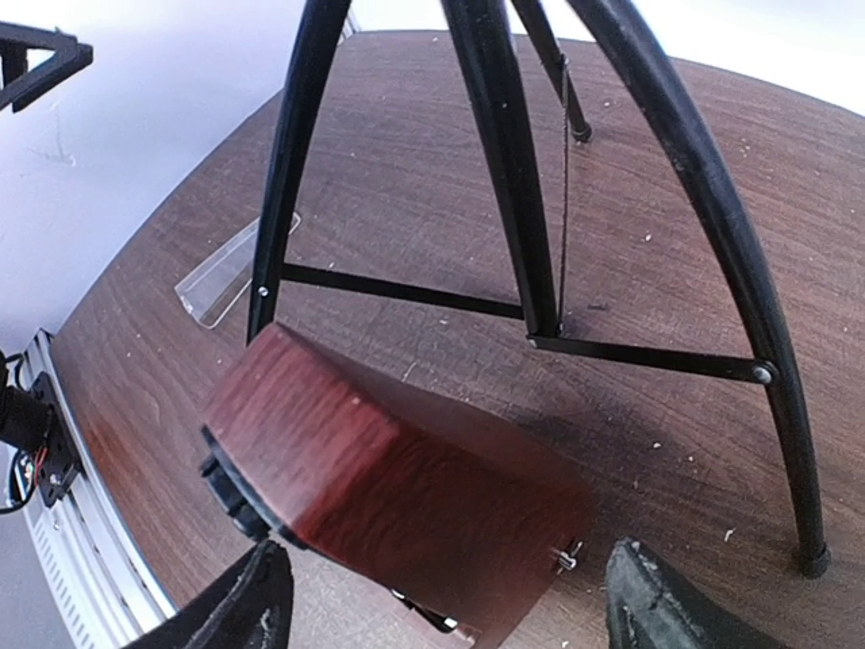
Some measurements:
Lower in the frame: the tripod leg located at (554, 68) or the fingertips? The fingertips.
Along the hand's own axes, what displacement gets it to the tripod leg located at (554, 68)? 6.3 centimeters right; 12.7 centimeters up; 20.1 centimeters forward.
